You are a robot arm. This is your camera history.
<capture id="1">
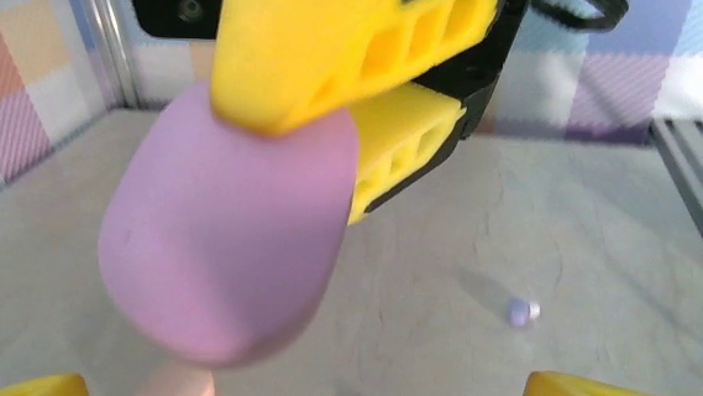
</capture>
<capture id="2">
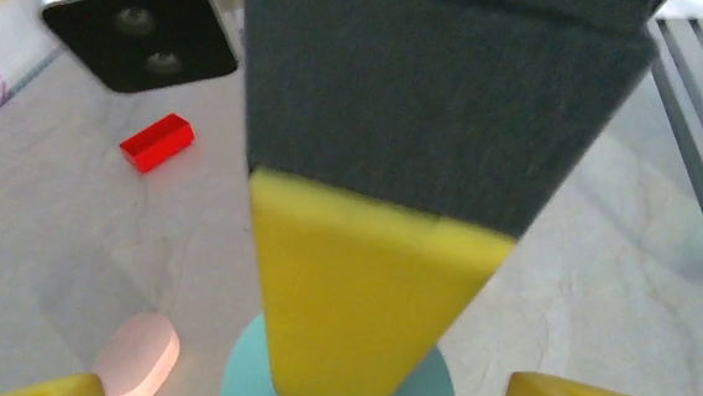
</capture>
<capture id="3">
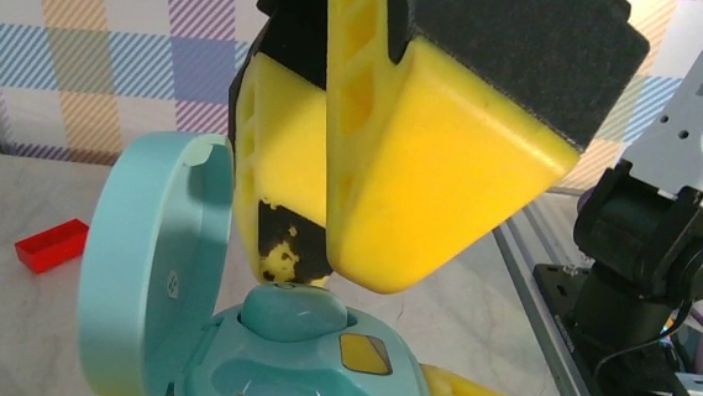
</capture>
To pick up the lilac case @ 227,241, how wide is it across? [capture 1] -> 4.0 centimeters
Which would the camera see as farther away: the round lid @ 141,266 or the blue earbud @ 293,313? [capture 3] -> The blue earbud
